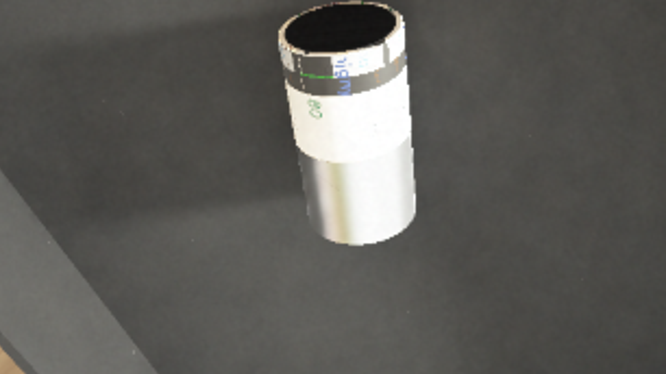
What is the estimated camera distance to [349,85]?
0.683 feet

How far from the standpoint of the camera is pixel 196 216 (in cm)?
27.5

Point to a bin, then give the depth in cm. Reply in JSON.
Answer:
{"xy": [566, 153], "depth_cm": 25.8}

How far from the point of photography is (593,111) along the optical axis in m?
0.249

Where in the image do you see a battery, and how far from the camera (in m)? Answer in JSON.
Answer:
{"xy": [351, 118], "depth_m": 0.214}

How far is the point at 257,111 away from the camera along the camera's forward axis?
0.823ft

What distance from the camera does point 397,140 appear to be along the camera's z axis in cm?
22.4
